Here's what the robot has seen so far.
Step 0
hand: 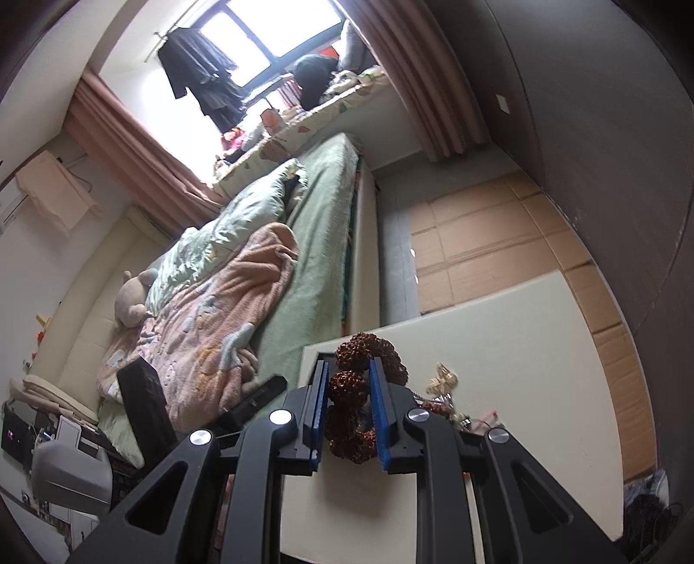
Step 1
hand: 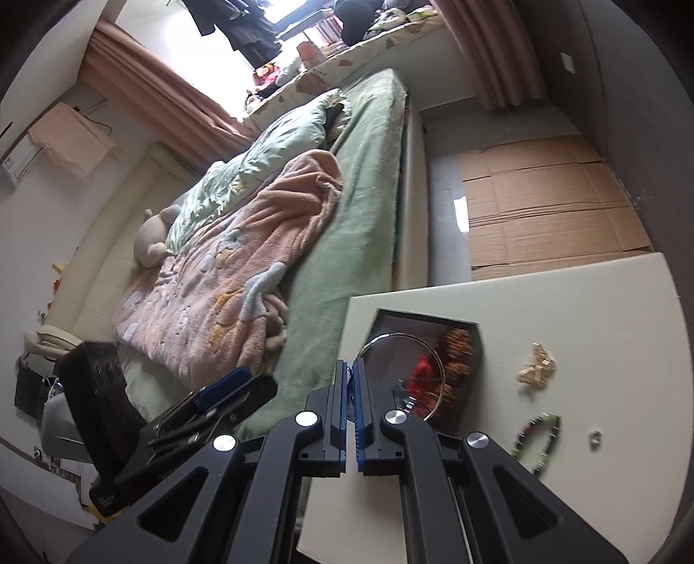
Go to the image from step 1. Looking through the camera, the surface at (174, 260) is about 114.4 cm away.
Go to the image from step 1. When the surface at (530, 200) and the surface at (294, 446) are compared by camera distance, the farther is the surface at (530, 200).
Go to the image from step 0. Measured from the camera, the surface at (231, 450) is 6.6 cm away.
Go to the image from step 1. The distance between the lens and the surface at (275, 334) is 42.6 cm.
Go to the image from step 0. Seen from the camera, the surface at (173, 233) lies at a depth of 212.4 cm.
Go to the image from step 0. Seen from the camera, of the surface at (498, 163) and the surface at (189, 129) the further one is the surface at (189, 129).
